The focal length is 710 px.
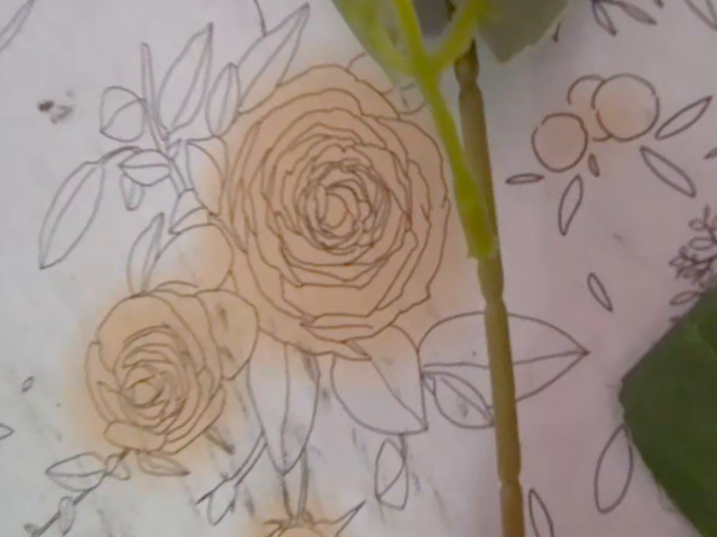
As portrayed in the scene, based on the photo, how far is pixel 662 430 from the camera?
0.308 ft

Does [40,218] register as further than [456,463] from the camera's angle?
Yes

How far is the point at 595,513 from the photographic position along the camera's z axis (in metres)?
0.101

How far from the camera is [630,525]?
99 mm

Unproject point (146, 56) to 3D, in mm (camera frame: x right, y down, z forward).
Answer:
(-34, -34, 131)

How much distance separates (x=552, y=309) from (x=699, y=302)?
2.1 cm

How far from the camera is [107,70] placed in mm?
134

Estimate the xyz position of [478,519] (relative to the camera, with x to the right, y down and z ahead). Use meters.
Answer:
(0.019, 0.036, 0.108)

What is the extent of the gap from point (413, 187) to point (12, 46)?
79 millimetres

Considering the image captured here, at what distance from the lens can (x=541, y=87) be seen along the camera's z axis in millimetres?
103

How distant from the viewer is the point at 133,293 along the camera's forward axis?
133 mm

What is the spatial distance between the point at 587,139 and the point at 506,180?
0.013 m

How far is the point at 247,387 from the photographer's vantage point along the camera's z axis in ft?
0.407

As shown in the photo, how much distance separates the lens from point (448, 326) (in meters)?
0.110

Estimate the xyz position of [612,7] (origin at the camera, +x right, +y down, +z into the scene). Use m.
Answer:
(0.037, -0.036, 0.098)

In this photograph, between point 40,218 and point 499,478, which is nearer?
point 499,478

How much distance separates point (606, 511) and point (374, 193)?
5.8 cm

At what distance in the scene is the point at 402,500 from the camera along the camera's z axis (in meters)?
0.113

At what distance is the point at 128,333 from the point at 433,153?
0.061 metres

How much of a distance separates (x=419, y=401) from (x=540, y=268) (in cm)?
2.7
